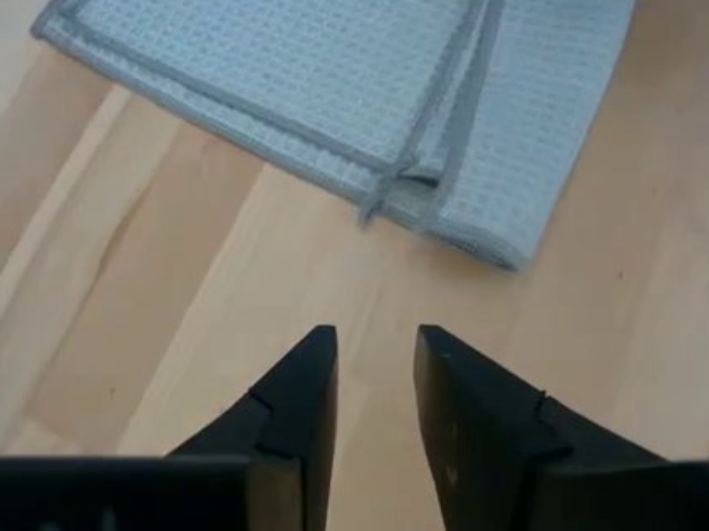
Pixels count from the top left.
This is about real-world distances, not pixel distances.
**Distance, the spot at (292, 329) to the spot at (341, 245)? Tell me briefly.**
The distance is about 1.8 inches.

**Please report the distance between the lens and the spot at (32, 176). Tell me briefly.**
Depth: 10.3 inches.

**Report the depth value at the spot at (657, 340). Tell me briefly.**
Maybe 10.0 inches.

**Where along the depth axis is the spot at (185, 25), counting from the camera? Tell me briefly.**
Its depth is about 11.2 inches.

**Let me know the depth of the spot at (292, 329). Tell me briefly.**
Depth: 9.8 inches.

